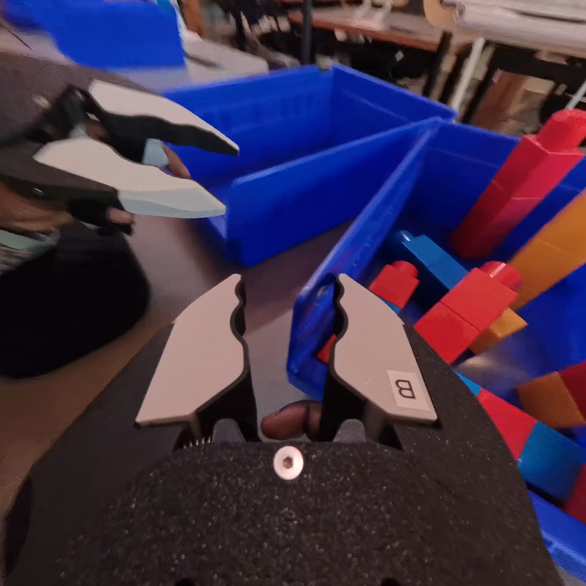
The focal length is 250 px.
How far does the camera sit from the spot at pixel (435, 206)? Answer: Roughly 30.4 cm.
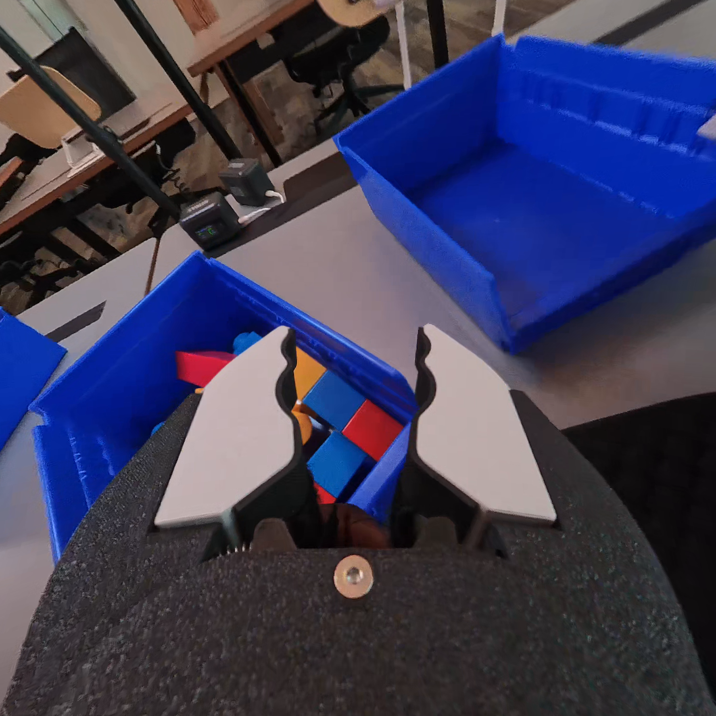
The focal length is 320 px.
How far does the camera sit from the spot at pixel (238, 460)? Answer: Roughly 7.3 cm.
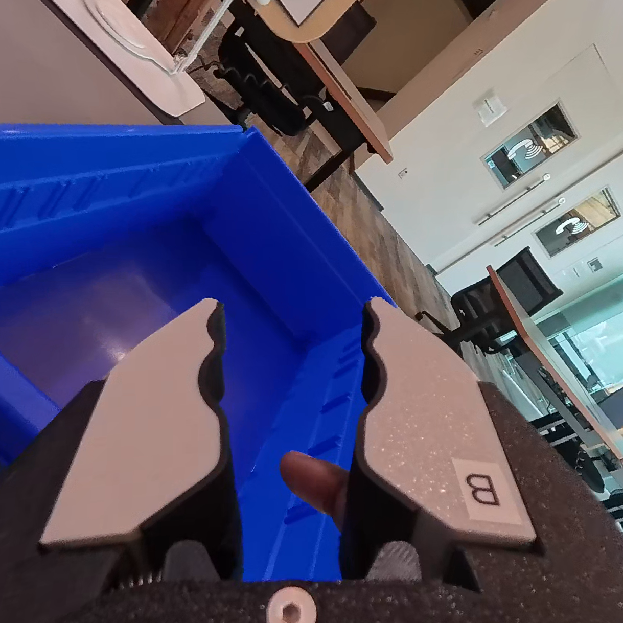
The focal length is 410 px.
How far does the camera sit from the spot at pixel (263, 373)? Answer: Roughly 35.2 cm.
